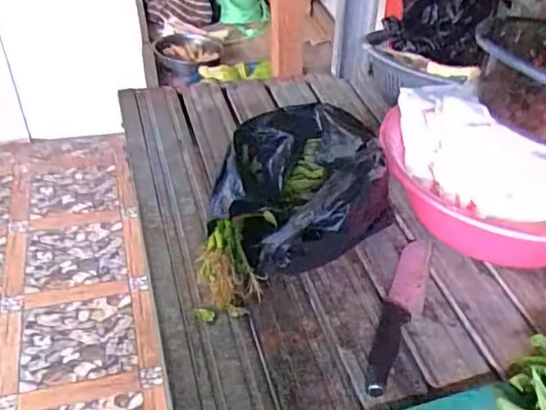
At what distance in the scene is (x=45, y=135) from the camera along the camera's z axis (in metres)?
2.506

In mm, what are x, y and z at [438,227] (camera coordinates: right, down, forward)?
(203, 28, 709)

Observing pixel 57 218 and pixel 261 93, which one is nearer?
pixel 261 93

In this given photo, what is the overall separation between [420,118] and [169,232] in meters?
0.373

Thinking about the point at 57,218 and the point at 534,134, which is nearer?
the point at 534,134

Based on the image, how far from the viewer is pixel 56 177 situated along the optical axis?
2.311m

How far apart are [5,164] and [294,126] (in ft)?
6.160

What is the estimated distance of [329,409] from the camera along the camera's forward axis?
0.568 m

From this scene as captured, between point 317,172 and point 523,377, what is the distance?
0.389m

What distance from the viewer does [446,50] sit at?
38.99 inches

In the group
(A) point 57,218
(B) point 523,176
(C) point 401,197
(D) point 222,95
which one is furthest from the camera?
(A) point 57,218

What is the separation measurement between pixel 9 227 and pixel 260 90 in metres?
1.363

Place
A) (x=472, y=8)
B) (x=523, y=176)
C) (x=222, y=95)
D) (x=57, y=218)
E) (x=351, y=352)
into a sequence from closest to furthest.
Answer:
(x=351, y=352) < (x=523, y=176) < (x=472, y=8) < (x=222, y=95) < (x=57, y=218)

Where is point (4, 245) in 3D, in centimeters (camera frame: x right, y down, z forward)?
(-89.3, 14.1, 201.8)

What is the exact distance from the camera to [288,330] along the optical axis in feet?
2.115

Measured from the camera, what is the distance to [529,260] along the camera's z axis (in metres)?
0.709

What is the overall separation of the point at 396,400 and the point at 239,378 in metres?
0.162

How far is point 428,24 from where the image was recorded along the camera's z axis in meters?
1.001

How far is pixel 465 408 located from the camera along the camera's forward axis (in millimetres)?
545

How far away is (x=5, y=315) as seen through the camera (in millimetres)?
1810

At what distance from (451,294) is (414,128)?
24.7cm

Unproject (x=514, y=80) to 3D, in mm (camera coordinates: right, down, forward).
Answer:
(318, -161, 775)

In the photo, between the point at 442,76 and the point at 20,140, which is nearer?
the point at 442,76
